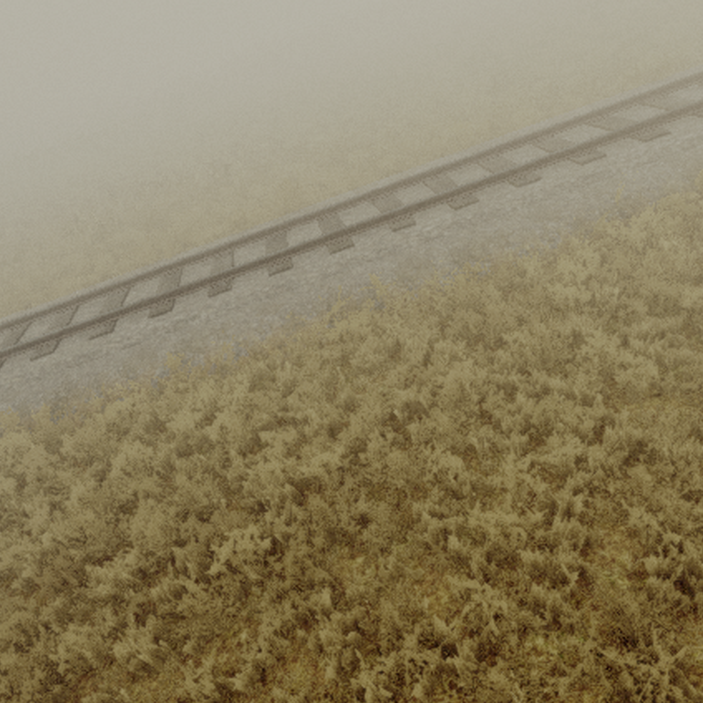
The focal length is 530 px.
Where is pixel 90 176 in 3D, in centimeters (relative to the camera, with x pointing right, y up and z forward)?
(-1400, 932, 2839)

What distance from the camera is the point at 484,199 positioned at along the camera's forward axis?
10.0m

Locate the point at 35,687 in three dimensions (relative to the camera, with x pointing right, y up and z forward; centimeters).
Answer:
(-292, -310, 472)

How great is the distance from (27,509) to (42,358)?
3.86 m

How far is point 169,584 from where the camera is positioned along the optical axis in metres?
5.41

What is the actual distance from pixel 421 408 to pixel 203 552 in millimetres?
3106

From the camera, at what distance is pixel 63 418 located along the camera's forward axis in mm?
8562

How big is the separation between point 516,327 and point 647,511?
9.60 ft

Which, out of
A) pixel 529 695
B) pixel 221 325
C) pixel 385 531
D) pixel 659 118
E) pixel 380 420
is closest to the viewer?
pixel 529 695

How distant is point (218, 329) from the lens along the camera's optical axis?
9264 mm

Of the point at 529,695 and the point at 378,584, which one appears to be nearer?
the point at 529,695

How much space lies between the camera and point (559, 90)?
52.3 ft

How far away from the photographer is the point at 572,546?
4.72 metres

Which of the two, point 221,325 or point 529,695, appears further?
point 221,325

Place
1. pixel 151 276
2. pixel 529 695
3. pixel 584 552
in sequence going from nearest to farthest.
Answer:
1. pixel 529 695
2. pixel 584 552
3. pixel 151 276

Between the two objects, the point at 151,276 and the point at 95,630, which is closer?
the point at 95,630

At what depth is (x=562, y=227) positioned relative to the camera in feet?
29.2

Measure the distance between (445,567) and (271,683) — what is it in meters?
1.88

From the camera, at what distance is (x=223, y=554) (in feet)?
16.9

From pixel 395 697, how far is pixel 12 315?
13.3m

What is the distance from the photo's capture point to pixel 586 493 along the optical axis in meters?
5.01
